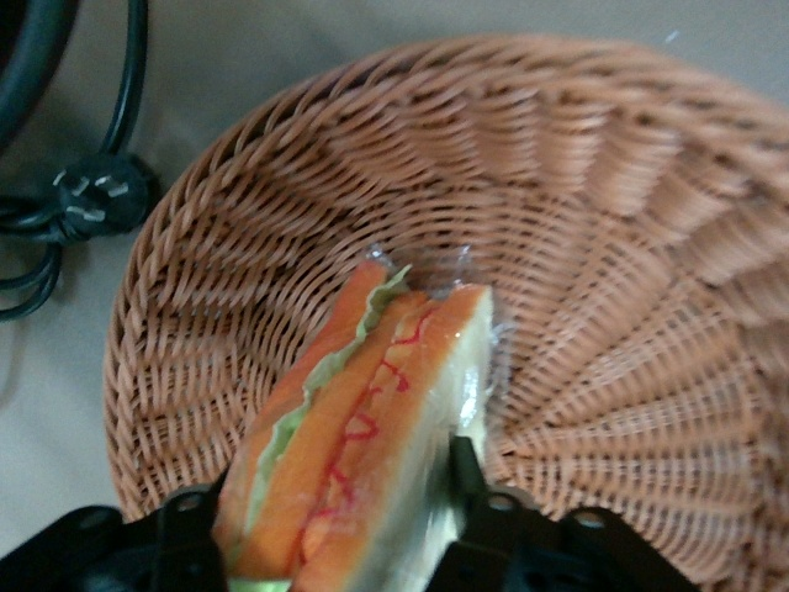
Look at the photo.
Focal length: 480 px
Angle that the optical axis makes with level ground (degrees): 70°
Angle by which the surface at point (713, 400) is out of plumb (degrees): 86°
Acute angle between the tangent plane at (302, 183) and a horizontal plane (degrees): 65°
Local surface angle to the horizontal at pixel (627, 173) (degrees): 59°
